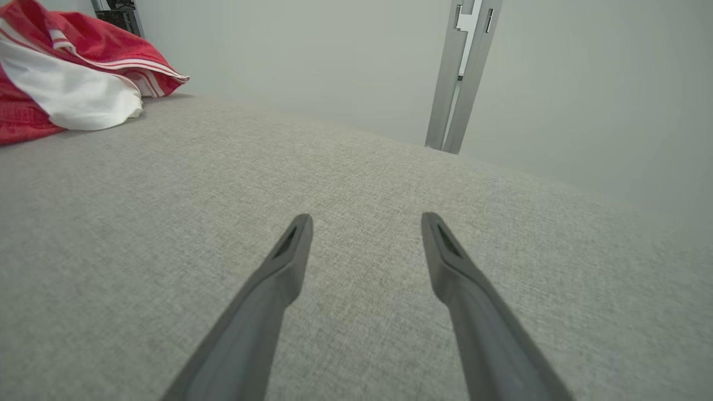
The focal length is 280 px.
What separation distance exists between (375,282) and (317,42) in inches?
25.09

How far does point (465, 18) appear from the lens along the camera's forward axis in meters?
0.473

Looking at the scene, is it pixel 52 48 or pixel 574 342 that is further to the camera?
pixel 52 48

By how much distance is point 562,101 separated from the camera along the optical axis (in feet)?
1.509

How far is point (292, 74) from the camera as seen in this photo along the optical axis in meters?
0.699

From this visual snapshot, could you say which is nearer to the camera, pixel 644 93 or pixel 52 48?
pixel 52 48

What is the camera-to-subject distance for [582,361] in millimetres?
107

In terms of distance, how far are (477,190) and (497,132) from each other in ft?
1.260

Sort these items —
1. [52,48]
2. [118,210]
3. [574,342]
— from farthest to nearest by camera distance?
1. [52,48]
2. [118,210]
3. [574,342]

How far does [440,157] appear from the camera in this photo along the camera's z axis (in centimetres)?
28.3

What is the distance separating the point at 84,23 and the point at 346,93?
45.8 centimetres

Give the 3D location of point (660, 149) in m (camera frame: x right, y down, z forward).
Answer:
(0.493, -0.081, 0.423)

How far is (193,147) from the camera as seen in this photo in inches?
9.83

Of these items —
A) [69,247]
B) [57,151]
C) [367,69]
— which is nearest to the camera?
[69,247]

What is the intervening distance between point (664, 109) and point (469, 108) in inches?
11.45

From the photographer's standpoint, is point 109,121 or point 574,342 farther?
point 109,121

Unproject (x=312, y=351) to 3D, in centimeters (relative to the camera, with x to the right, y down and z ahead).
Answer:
(-1.7, 5.9, 10.7)

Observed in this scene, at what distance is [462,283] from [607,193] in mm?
594

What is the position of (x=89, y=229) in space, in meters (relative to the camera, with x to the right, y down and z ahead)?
(-0.157, 0.018, 0.157)

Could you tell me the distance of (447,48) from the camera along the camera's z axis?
1.665ft

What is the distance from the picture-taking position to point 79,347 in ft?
0.340

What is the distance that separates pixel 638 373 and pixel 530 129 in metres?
0.493

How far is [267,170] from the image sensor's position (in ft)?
0.722
